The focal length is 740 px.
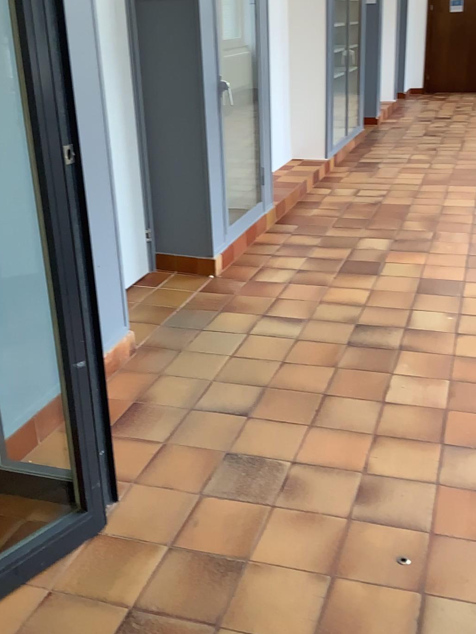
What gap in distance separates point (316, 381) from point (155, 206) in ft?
5.85

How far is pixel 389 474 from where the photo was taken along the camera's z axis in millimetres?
2542

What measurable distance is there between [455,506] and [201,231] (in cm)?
252

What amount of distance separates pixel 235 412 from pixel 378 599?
1.10 meters

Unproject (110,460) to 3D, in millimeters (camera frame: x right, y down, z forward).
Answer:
(-442, 499, 2630)

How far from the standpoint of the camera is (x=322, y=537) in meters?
2.26

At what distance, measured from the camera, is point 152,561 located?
86.8 inches

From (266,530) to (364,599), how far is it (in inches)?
15.7

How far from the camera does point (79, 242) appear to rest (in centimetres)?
214

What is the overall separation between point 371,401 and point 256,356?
0.65m

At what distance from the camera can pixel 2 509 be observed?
2.49m

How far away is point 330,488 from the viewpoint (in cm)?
249

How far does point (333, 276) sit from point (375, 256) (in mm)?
447

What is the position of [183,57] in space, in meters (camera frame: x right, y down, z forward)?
(-0.31, -1.45, 4.08)

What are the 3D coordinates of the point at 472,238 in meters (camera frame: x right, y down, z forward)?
(1.57, -0.52, 4.85)

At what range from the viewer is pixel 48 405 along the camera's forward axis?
2890 millimetres

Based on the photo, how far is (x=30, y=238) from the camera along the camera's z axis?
106 inches

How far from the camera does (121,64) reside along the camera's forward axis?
13.5ft
